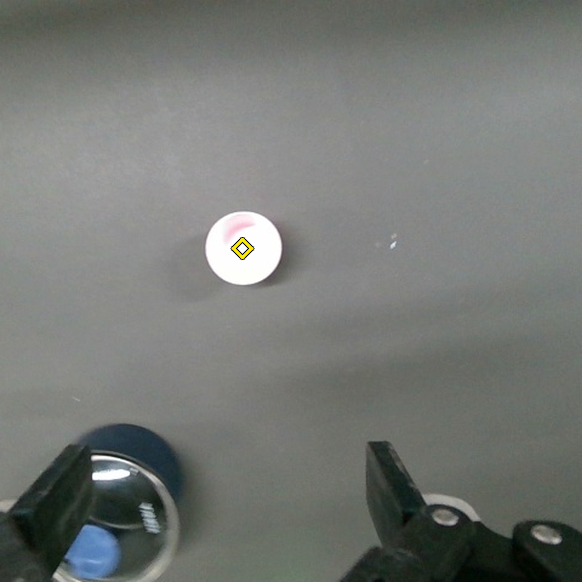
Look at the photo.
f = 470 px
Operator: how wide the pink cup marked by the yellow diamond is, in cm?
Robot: 8.1 centimetres.
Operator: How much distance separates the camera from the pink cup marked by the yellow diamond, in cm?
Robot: 52.8 centimetres.
